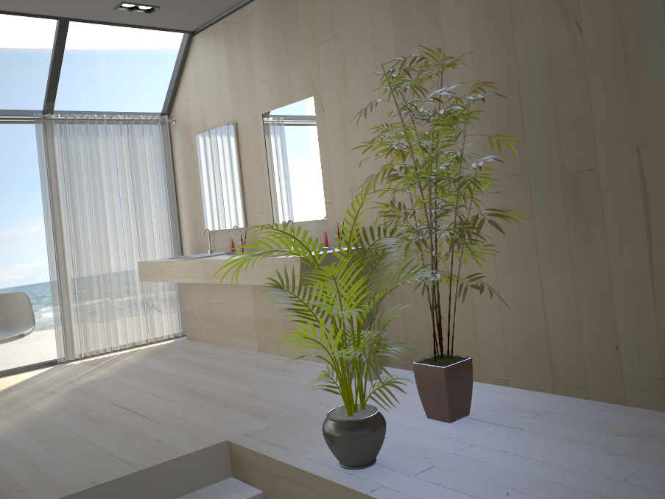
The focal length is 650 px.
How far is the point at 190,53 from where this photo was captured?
5748 millimetres

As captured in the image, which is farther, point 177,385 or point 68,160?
point 68,160

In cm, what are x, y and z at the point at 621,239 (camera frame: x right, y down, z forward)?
(130, -5, 295)

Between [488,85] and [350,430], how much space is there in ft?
5.18

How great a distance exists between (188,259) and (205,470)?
7.77 feet

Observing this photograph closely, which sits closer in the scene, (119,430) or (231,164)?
(119,430)

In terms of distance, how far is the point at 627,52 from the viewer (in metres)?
2.81

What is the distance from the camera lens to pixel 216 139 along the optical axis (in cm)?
551

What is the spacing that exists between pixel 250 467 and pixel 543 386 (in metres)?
1.51

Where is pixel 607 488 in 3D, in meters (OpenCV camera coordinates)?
(0.92, 0.80, 2.25)

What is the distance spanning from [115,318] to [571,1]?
444 cm

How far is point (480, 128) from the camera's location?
11.3 feet

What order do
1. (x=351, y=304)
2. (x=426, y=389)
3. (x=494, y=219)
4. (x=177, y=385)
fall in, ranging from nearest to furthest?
(x=351, y=304) → (x=426, y=389) → (x=494, y=219) → (x=177, y=385)

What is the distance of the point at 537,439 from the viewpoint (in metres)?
2.76

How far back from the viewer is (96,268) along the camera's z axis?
563cm

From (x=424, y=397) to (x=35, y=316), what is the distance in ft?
44.8

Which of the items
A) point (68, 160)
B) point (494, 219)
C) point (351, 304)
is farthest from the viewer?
point (68, 160)

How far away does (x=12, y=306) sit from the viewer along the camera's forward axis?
5.03 m

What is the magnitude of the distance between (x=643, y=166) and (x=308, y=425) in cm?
195

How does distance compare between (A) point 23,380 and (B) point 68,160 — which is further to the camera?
(B) point 68,160

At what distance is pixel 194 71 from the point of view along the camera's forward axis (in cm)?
572

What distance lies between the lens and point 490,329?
141 inches

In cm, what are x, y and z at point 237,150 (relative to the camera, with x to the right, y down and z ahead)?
(-78, -81, 530)
